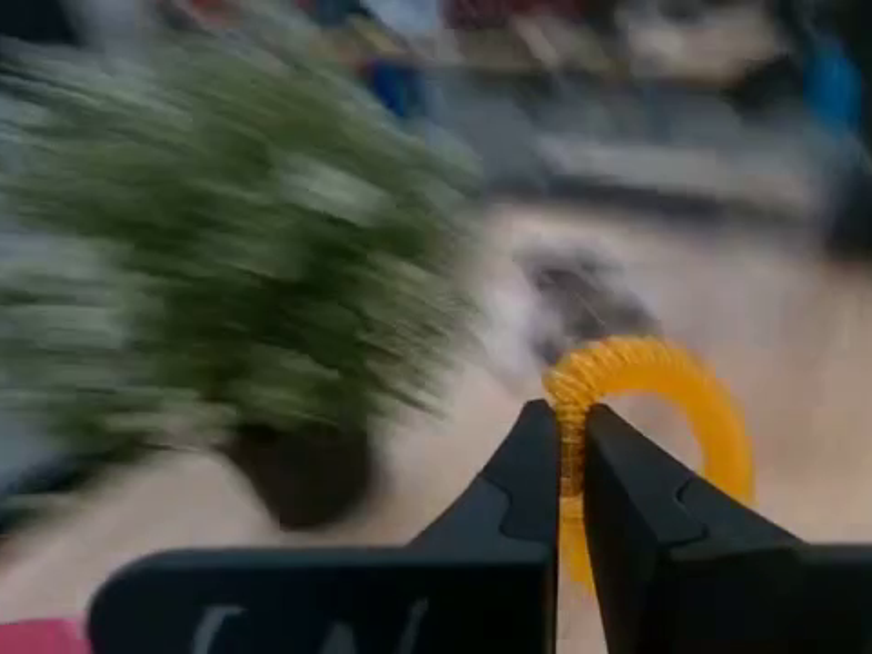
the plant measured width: 14 cm.
